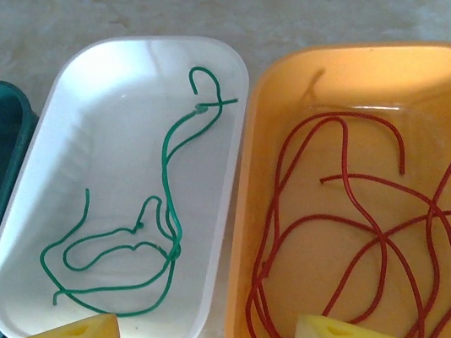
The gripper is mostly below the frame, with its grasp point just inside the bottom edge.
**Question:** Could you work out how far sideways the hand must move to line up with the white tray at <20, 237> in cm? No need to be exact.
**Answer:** 14 left

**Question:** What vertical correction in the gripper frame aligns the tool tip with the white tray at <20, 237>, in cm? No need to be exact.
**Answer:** 6 down

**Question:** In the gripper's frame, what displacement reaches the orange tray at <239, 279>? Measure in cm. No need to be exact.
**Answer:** 2 right, 5 down and 9 forward

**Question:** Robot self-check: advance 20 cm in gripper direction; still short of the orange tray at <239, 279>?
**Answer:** No

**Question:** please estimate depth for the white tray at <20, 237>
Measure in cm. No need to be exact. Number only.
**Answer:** 25

